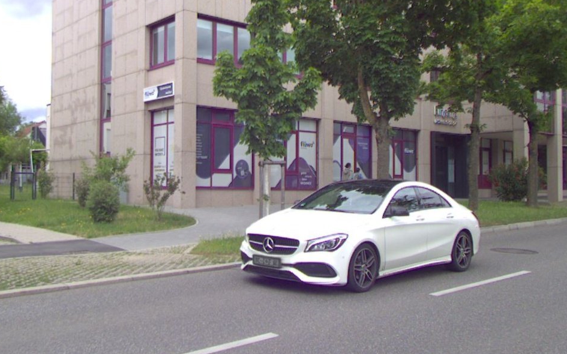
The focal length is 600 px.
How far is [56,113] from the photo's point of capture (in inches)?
1143

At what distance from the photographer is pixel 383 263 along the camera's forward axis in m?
8.21

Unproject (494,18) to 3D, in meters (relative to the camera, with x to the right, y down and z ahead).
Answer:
(7.11, -5.26, 21.80)

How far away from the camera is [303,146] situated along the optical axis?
84.8ft

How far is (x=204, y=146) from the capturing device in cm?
2213

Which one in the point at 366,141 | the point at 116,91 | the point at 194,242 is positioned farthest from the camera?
the point at 366,141

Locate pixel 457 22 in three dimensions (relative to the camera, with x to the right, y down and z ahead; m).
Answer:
(5.11, -4.46, 18.88)

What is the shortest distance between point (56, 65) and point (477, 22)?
20405 millimetres

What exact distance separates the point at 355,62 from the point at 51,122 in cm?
1765

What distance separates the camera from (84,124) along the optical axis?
26.7m

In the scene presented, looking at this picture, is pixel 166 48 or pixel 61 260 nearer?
pixel 61 260

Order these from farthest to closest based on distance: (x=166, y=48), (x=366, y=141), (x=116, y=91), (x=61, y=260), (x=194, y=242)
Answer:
1. (x=366, y=141)
2. (x=166, y=48)
3. (x=116, y=91)
4. (x=194, y=242)
5. (x=61, y=260)

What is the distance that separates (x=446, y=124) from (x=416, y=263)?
25289 mm

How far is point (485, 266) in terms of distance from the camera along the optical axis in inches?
401

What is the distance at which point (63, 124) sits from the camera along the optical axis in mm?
28318

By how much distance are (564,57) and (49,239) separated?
20.7 metres

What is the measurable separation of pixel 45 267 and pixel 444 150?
29.3 m

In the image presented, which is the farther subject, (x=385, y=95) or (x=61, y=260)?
(x=385, y=95)

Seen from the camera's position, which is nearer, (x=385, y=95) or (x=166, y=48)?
(x=385, y=95)

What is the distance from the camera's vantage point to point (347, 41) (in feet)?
55.1

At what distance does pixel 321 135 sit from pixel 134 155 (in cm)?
820

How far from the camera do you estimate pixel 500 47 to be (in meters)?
22.0

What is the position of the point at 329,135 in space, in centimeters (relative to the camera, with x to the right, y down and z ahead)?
(190, -175, 2639)
